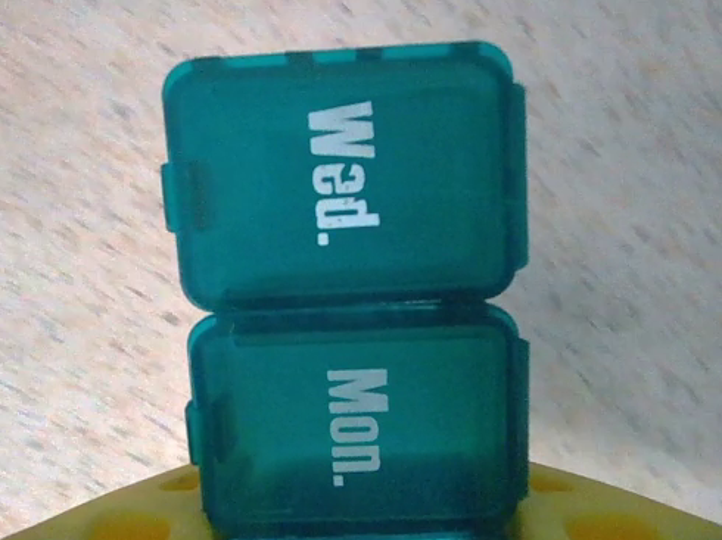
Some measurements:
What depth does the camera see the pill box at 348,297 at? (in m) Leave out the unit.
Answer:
0.066
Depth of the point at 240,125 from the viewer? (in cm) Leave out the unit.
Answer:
6.4
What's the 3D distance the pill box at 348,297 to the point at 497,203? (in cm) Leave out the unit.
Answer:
2.0
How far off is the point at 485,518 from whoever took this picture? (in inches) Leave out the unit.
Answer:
2.7
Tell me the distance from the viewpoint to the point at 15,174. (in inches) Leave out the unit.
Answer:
8.3
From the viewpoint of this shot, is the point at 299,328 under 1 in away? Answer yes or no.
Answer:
No.
